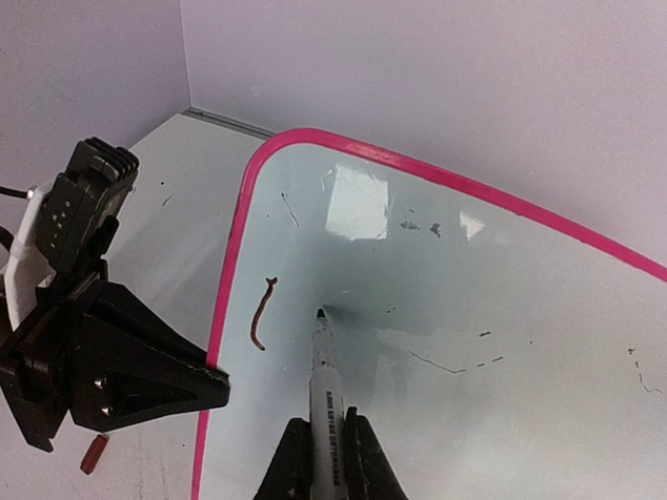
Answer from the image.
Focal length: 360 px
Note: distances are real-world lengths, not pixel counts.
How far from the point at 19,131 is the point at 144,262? Approximately 26.8 cm.
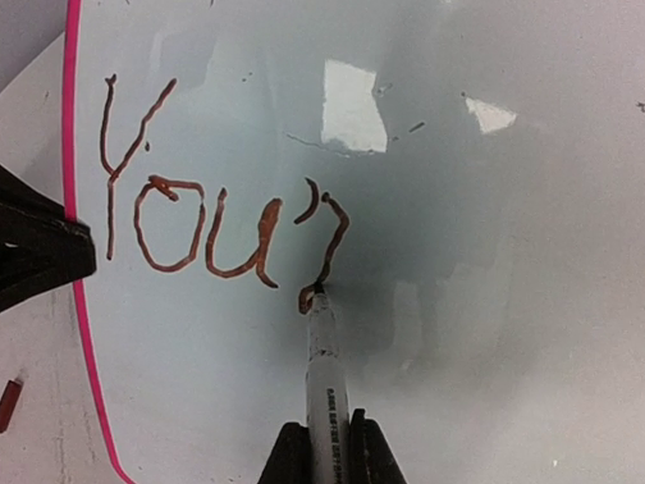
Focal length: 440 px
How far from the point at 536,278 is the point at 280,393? Approximately 10.6 cm.
